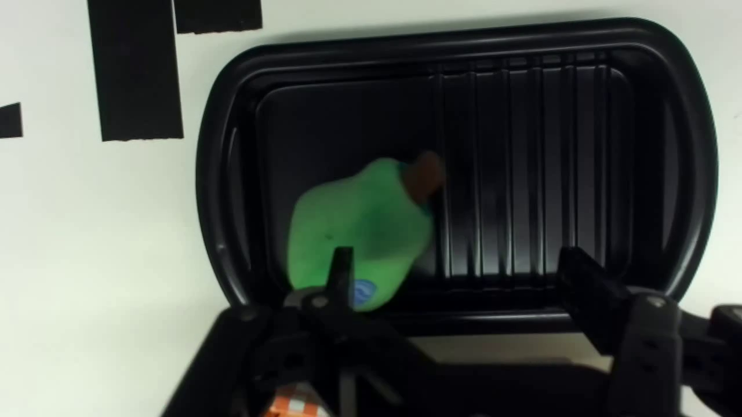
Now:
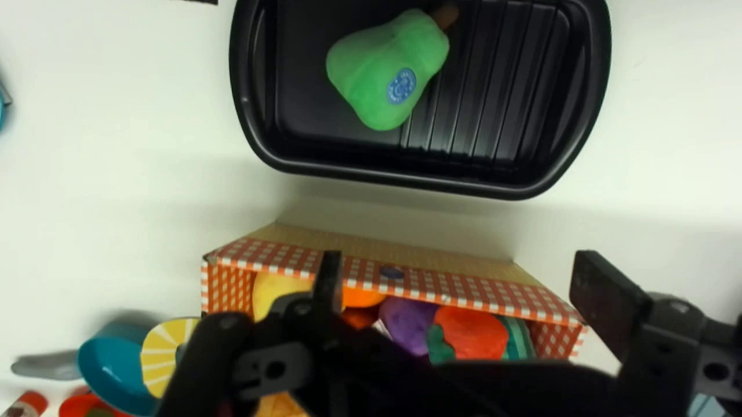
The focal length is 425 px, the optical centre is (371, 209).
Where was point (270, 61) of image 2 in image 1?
[252, 194]
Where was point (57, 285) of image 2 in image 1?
out of view
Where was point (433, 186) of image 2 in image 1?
[502, 327]
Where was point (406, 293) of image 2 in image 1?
out of view
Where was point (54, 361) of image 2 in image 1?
out of view
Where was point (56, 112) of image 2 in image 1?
out of view
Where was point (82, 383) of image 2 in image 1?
out of view
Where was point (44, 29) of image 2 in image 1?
out of view
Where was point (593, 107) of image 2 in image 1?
[709, 178]
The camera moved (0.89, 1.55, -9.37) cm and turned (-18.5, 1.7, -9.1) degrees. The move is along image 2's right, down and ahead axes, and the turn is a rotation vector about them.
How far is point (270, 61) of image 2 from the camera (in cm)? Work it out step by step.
Same point in image 1: (252, 194)
Lens distortion: small
Without the rotation = (252, 194) rotated by (18.5, -1.7, 9.1) degrees = (244, 28)
Disparity in y = 28 - 61 = -33 px
Pixels from centre = 28 - 209 = -181 px
Depth = (focal length · move down - pixels from centre · move ahead) / disparity = (425 · 1.55 - (-181) · (-9.37)) / (-33) = (658.75 - 1695.97) / (-33) = -1037.22 / (-33) = 31.4 cm
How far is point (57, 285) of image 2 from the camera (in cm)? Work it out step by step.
Same point in image 1: out of view, so can't triangulate
Depth ≈ 43.9 cm
